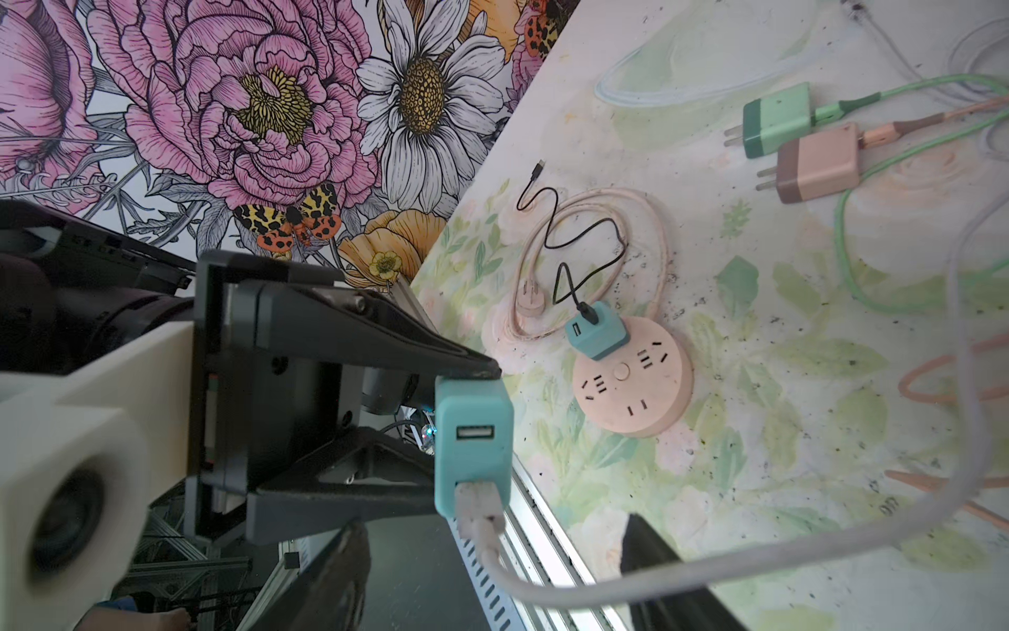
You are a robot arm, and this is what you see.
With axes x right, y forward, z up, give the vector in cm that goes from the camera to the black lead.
(7.6, 45.0, 10.2)
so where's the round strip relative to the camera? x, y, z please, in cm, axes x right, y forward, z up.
(12.1, 30.8, -4.0)
